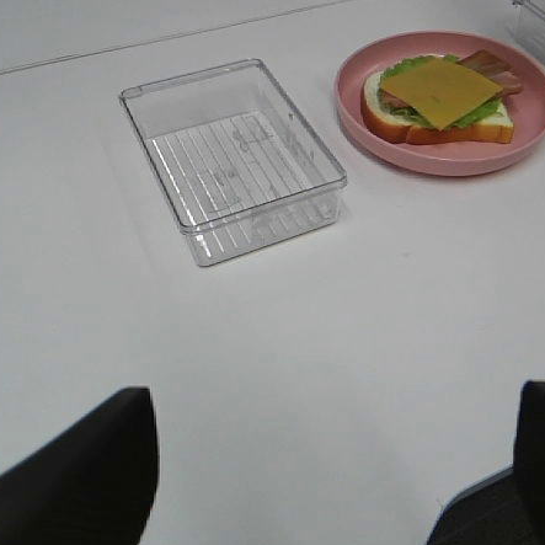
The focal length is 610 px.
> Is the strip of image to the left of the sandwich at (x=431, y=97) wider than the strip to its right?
yes
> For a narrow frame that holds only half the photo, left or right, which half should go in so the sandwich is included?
right
